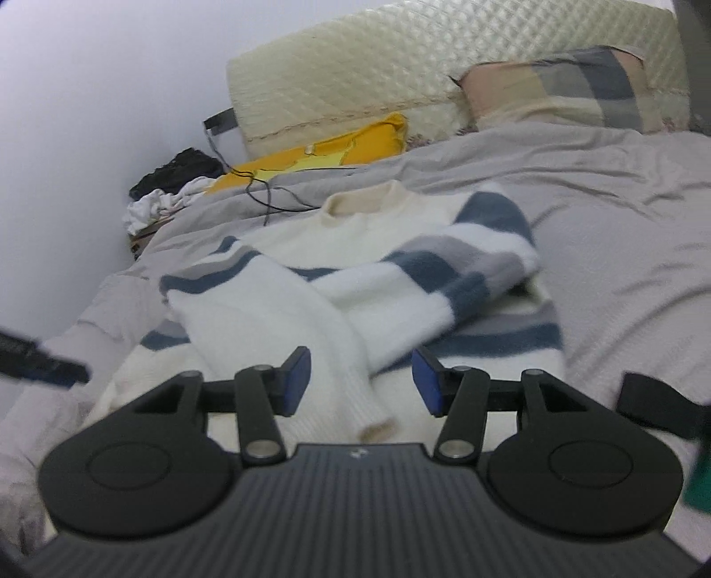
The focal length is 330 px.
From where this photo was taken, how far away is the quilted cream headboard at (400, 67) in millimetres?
935 mm.
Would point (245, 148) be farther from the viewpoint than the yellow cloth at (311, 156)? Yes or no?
Yes.
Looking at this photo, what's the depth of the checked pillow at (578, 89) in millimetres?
707 mm.
